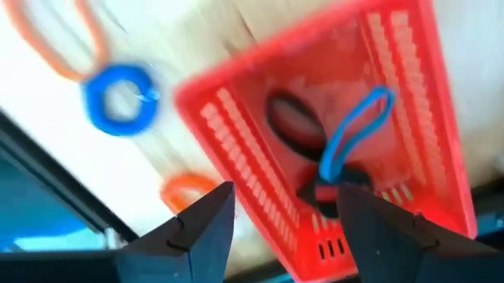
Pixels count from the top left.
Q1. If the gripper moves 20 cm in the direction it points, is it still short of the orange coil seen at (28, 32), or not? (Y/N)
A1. N

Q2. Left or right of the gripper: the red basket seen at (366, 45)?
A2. right

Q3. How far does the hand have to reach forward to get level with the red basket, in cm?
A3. 7.5 cm

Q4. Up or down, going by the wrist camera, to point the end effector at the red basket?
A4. up

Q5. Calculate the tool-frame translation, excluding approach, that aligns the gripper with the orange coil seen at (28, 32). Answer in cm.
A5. left 15.9 cm, up 6.4 cm

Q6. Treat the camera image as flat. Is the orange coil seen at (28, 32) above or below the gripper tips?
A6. above

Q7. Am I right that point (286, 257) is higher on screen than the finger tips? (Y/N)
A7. N

